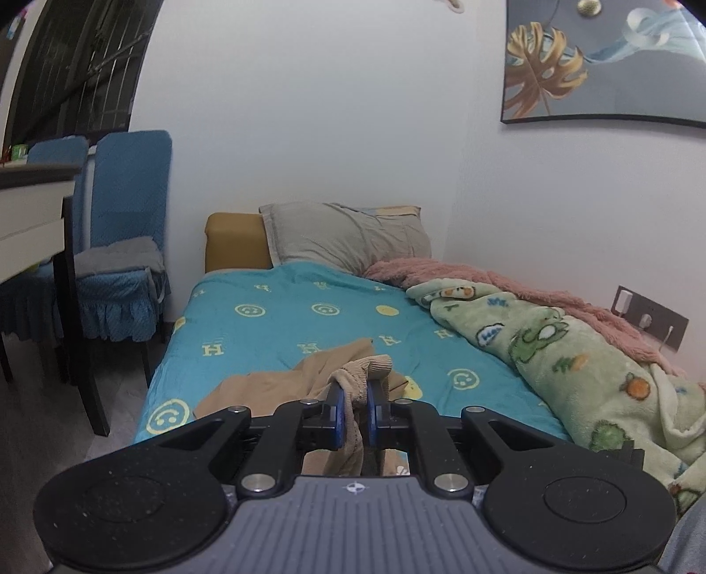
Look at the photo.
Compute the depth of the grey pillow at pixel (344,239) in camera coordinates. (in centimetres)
121.5
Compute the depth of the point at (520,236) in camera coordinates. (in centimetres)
112.9
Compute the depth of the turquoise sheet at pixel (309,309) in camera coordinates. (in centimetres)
86.7
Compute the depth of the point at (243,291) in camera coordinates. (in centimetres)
90.9
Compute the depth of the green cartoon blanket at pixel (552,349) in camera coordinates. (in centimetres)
59.8
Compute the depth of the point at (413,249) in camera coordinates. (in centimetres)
133.7
